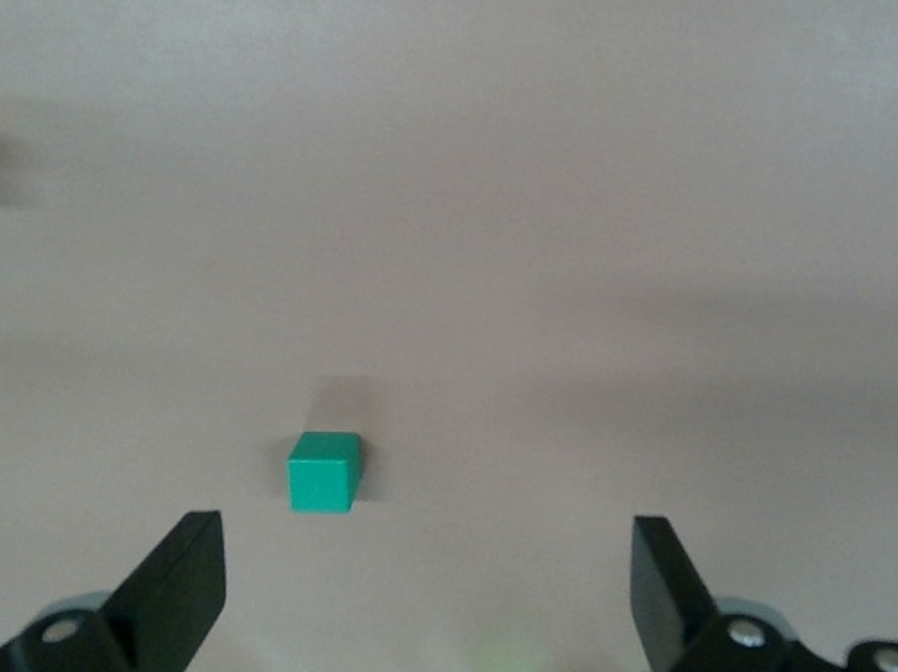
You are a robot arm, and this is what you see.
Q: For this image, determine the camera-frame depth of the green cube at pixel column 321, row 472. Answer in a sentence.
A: The depth of the green cube at pixel column 321, row 472 is 0.564 meters.
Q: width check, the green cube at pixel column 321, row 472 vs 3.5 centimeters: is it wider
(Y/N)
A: Y
